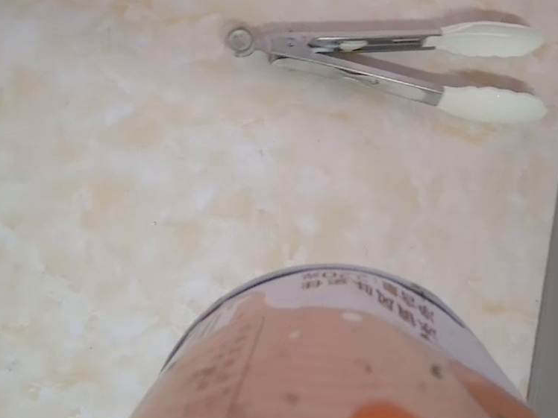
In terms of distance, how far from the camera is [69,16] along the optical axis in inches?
14.79

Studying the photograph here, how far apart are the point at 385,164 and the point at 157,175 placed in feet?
0.56

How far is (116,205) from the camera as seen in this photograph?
1.165 ft

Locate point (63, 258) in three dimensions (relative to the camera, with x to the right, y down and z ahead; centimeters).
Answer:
(-13.9, 2.9, 34.5)

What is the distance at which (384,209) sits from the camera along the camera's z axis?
376 mm

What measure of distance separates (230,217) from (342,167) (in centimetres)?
9.2

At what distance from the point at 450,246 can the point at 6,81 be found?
33.9 centimetres

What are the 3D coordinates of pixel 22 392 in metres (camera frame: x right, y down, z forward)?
(-0.155, 0.104, 0.328)

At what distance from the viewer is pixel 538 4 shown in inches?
16.88

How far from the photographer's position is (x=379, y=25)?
405mm

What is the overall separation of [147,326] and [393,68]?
10.16 inches

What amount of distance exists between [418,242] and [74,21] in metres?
0.30

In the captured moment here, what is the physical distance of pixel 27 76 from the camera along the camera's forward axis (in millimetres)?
364

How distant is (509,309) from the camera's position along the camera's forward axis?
372 mm

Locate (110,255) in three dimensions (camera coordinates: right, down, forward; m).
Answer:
(-0.111, 0.028, 0.349)

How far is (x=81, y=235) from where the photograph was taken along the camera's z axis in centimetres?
34.9

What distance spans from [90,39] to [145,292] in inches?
6.93

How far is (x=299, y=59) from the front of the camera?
372mm
